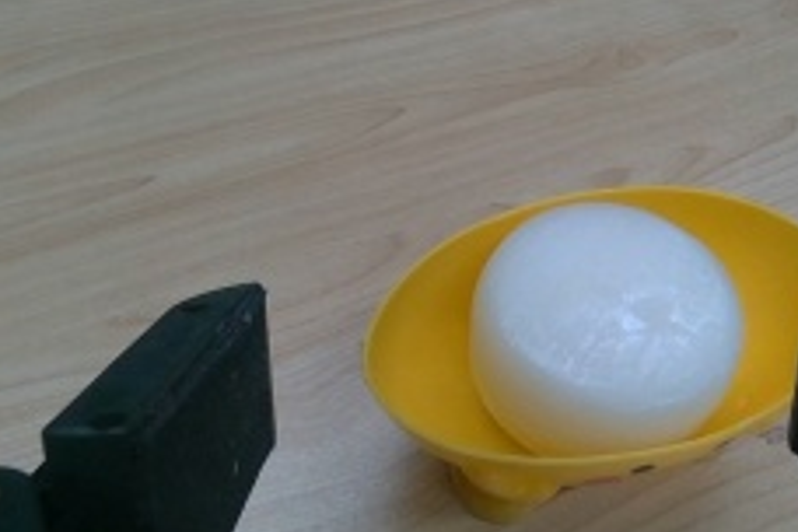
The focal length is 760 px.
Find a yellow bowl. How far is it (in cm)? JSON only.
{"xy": [782, 264], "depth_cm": 20.8}
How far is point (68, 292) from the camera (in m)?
0.245
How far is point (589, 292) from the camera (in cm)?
17.8
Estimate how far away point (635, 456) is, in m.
0.165
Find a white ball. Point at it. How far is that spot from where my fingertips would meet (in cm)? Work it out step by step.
Where the fingertips would meet: pixel (523, 341), depth ≈ 11.4 cm
White ball: pixel (603, 337), depth ≈ 17.2 cm
Forward = object depth - fingertip depth = 17.2 - 11.4 = 5.8 cm
Right of the fingertips ≈ 2.3 cm
Down from the fingertips ≈ 0.3 cm
Distance = √(forward² + right² + down²) = √(5.8² + 2.3² + 0.3²) = 6.2 cm
